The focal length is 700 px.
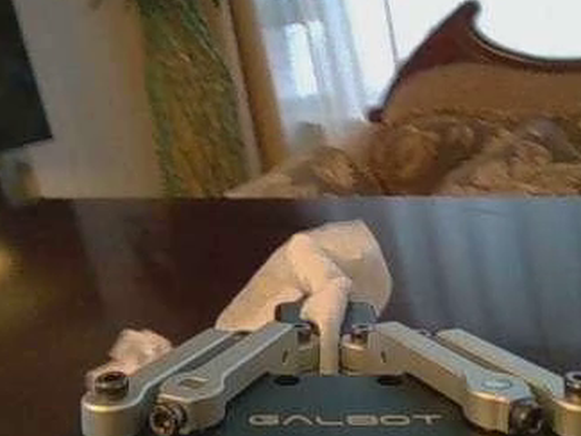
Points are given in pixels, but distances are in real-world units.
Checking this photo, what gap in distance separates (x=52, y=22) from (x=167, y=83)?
809mm

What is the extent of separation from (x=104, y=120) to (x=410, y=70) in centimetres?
154.0

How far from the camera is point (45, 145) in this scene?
8.957 ft

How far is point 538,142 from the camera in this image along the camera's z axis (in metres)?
1.438

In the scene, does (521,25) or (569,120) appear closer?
(569,120)

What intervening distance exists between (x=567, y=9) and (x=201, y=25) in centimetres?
116.7

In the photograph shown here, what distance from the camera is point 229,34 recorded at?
2812 millimetres

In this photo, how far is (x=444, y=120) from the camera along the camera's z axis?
5.415 feet

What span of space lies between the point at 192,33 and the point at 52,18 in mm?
846

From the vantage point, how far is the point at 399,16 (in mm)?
2491

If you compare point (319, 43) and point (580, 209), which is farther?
point (319, 43)

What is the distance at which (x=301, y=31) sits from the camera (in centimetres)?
276.7

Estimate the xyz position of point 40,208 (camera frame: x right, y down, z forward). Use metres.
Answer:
(-0.317, -0.014, 0.887)

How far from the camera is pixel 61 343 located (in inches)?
19.13

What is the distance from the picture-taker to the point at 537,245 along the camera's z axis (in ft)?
1.516

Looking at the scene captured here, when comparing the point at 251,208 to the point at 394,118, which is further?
the point at 394,118

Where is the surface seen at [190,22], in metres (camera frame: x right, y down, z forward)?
(-0.318, -0.625, 2.180)
